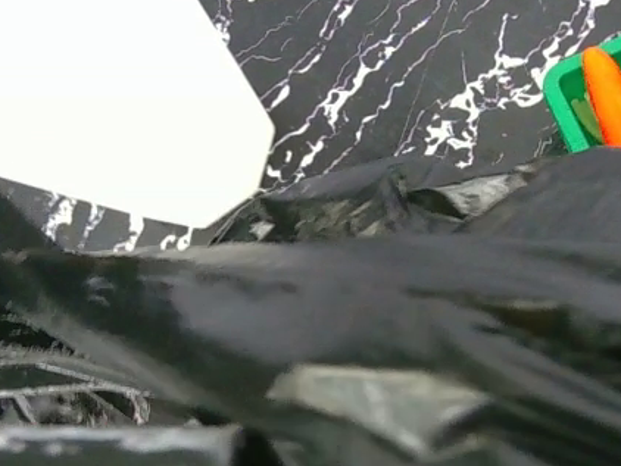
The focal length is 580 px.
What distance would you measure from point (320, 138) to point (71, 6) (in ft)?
0.88

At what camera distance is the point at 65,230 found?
24.28 inches

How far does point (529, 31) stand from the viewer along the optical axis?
1.604 feet

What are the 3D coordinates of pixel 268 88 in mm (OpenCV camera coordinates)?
(-40, -140, 571)

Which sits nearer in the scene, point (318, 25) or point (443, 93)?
point (443, 93)

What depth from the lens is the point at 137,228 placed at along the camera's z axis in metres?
0.58

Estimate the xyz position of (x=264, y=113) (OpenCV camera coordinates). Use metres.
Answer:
(-0.041, -0.108, 0.534)

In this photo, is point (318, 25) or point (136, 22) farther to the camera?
point (318, 25)

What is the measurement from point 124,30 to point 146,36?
0.058 ft

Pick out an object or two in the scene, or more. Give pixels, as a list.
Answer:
- bag [484, 347]

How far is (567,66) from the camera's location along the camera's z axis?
404mm

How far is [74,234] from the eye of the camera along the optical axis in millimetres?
610

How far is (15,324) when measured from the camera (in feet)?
0.40

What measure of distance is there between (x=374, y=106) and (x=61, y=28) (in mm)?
288

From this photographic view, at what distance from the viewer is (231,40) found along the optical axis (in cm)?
60.5

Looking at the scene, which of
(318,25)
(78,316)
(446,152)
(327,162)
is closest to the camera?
(78,316)

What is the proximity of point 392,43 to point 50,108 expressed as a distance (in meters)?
0.32

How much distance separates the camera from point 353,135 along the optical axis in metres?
0.52
